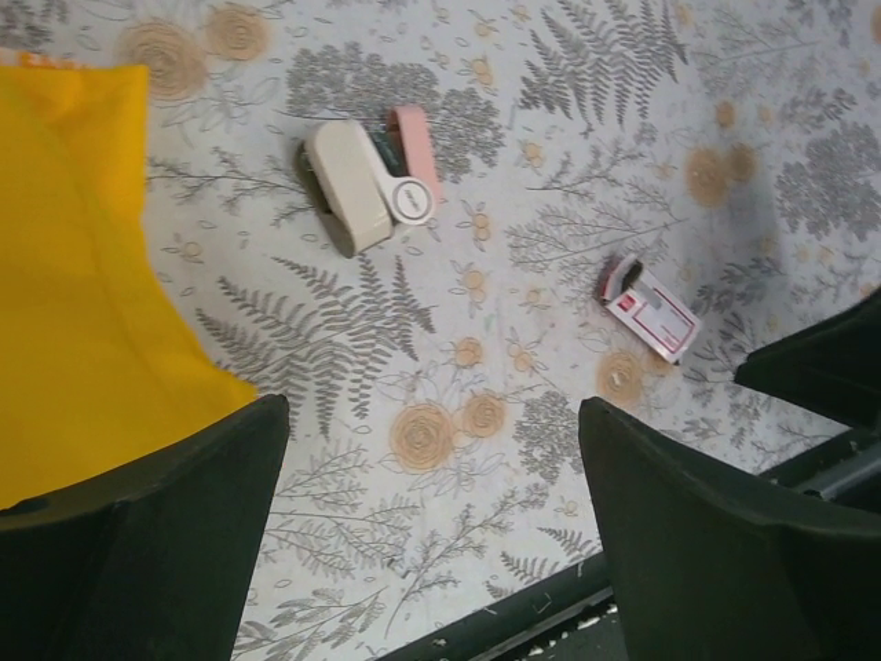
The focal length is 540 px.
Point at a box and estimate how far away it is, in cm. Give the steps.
Position in the image: (635, 296)
Endpoints: (610, 271), (687, 348)
Size in pixels = √((687 - 610)² + (348 - 271)²) = 109 px
Actual size ≈ 7.7 cm
Distance = focal length · actual size / size in pixels = 540 · 7.7 / 109 = 38.1 cm
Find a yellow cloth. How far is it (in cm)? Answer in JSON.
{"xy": [108, 379], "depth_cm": 18.3}
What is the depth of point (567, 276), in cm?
35.3
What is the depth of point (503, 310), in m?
0.333
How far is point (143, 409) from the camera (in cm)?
18.6
